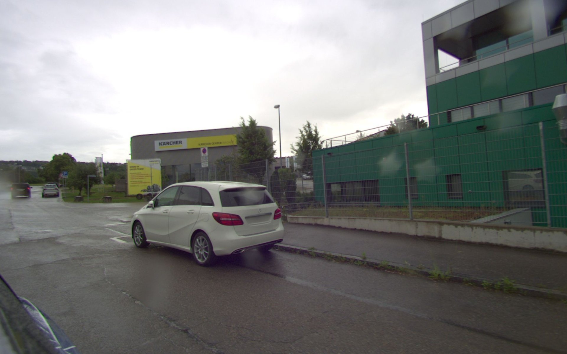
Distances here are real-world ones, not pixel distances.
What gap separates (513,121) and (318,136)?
14.3 meters

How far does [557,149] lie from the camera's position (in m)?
10.3

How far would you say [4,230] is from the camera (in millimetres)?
11617

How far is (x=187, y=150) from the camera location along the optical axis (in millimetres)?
41876

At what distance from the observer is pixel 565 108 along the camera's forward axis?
959 cm

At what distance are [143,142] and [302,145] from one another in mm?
28405

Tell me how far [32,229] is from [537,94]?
2413 centimetres

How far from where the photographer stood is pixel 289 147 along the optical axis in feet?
80.6

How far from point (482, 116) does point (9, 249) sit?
18614mm

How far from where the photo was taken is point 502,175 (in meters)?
11.6

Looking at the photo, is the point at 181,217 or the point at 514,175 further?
the point at 514,175

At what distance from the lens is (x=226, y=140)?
4147cm

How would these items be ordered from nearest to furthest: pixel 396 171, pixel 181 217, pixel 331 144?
pixel 181 217 < pixel 396 171 < pixel 331 144

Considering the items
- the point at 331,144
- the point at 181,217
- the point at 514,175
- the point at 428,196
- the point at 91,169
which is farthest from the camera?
the point at 91,169

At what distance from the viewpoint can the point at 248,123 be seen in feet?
68.0

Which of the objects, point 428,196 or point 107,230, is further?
point 428,196

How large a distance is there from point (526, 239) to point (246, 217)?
17.4 feet

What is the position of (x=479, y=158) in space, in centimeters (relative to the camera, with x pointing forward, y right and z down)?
(1225, 834, -71)

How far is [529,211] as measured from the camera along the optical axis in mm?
10929

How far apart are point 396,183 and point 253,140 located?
399 inches

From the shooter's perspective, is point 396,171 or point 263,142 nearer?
point 396,171

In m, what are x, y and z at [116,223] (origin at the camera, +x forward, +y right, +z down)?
(13.86, -7.64, 2.17)

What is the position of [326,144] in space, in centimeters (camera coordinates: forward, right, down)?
(2015, 322, -206)
